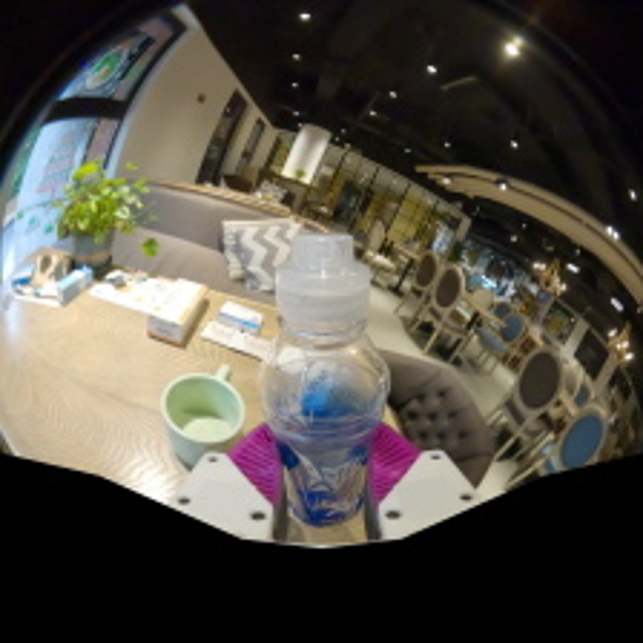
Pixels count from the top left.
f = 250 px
**Let me check the distance from the surface at column 202, row 173 to the pale green cup at pixel column 205, row 414. [m]**
4.30 m

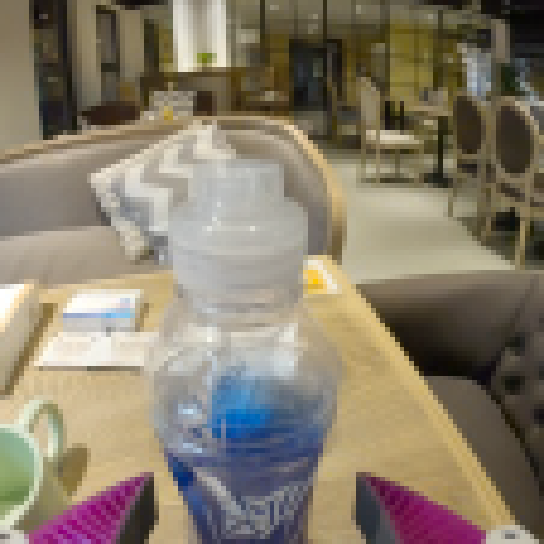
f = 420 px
**Let me check the distance from the surface at column 40, row 180 to the wooden tabletop at pixel column 382, row 387. [m]**
1.43 m

